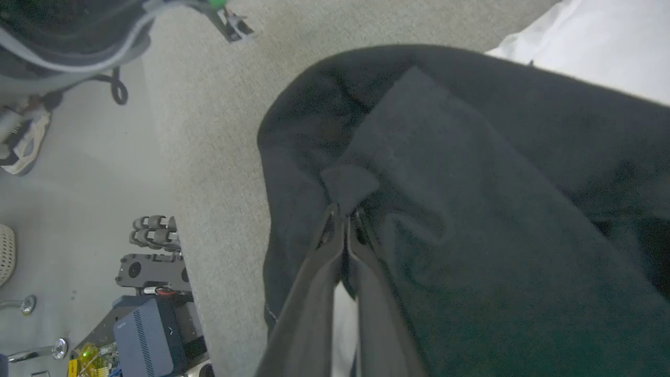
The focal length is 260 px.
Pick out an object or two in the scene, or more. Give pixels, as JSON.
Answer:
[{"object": "shoe", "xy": [23, 142]}, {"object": "black cloth", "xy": [445, 183]}]

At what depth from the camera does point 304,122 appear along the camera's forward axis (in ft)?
0.542
